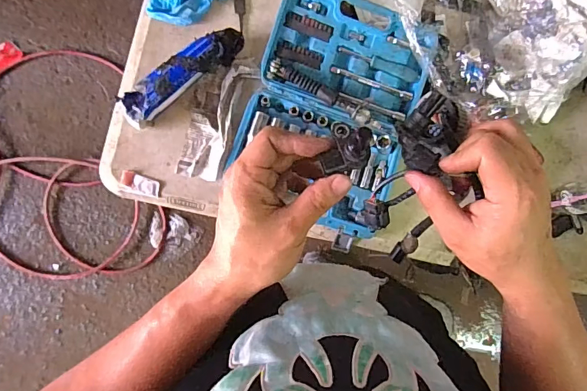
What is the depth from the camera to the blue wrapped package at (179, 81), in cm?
70.2
